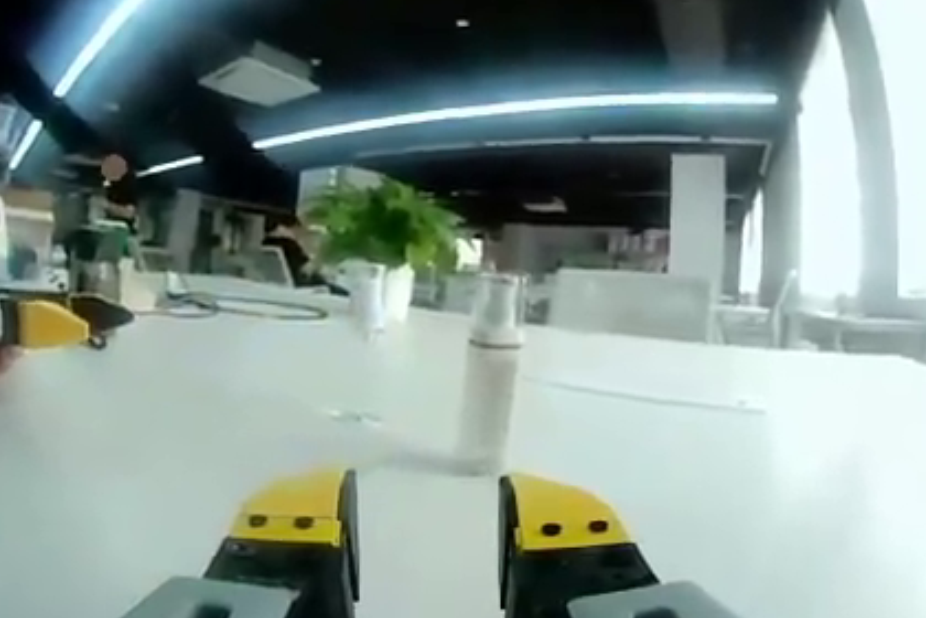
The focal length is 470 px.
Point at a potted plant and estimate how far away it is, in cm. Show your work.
Position in the image: (391, 226)
Opposite edges: (336, 186), (420, 267)
Apparent size = √((420 − 336)² + (267 − 186)²) = 117 px
True size ≈ 26.1 cm
Depth = focal length × true size / apparent size = 470 × 26.1 / 117 = 104.8 cm
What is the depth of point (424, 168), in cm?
559.6
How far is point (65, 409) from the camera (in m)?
0.236
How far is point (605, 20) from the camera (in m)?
2.861
